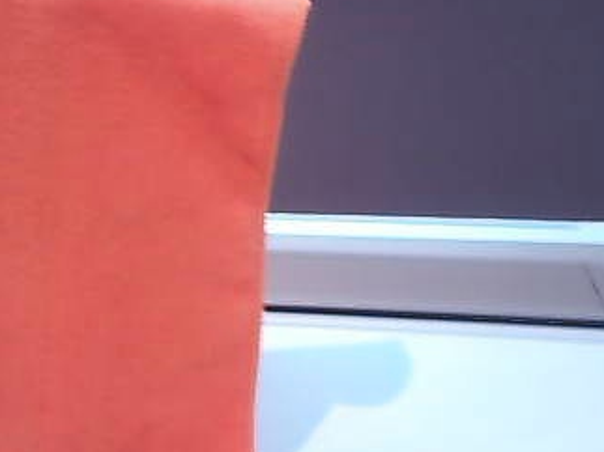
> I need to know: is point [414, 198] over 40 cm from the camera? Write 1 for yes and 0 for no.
1
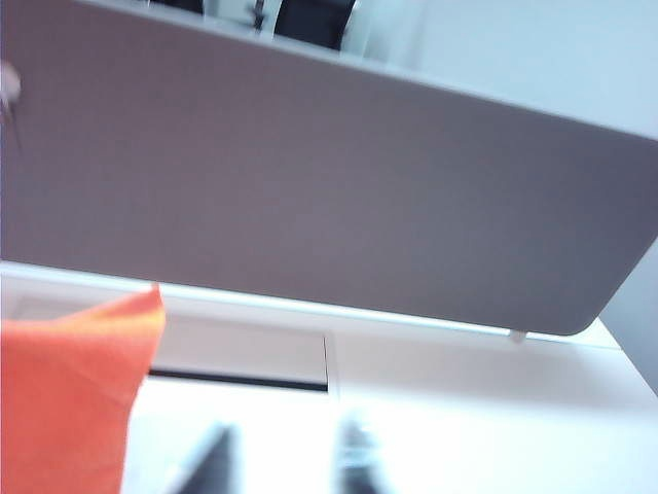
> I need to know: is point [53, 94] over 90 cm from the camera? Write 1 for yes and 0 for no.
0
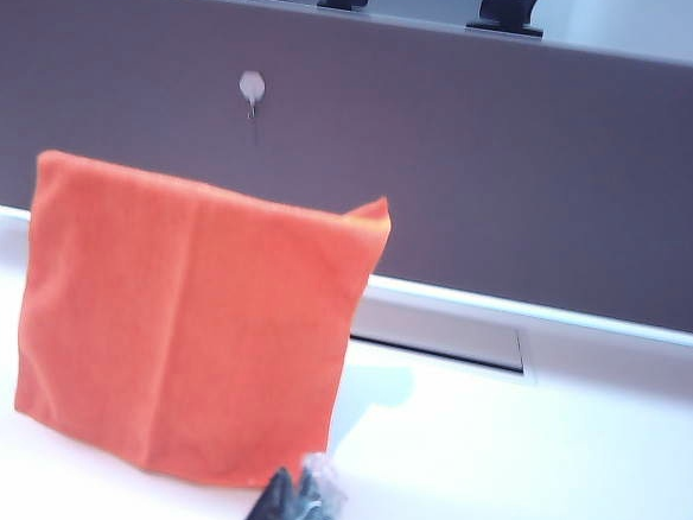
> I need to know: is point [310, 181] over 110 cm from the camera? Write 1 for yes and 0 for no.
0
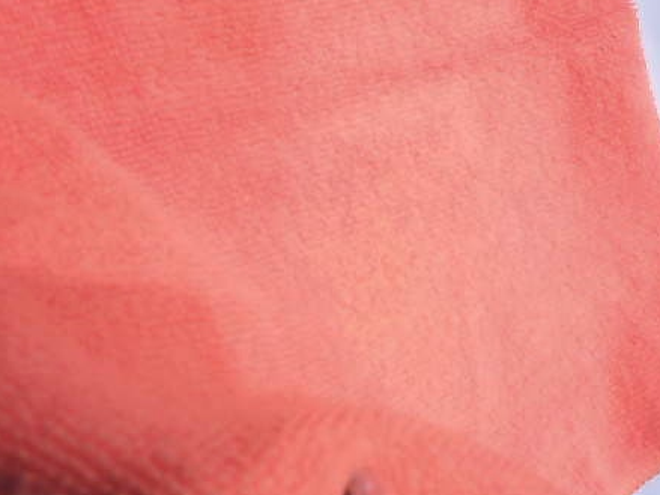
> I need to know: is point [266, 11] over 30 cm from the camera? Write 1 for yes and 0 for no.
0
